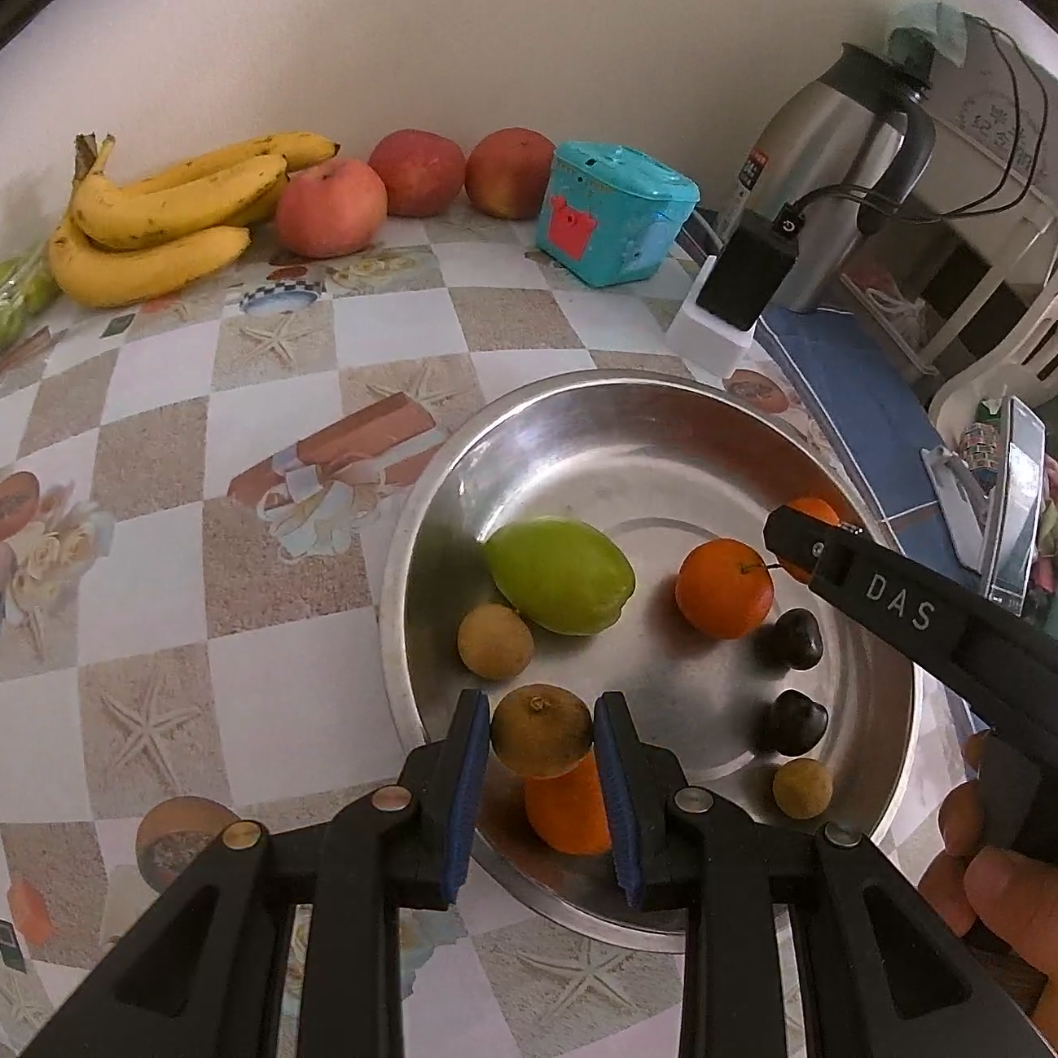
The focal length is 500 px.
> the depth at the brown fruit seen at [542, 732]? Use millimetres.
123 millimetres
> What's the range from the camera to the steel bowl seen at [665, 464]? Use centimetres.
23.1 centimetres
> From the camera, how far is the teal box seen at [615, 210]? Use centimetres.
23.6 centimetres
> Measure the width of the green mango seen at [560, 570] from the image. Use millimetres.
49 millimetres
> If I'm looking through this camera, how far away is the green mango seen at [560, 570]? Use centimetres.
16.3 centimetres
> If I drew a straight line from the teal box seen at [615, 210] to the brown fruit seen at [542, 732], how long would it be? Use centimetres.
28.1 centimetres
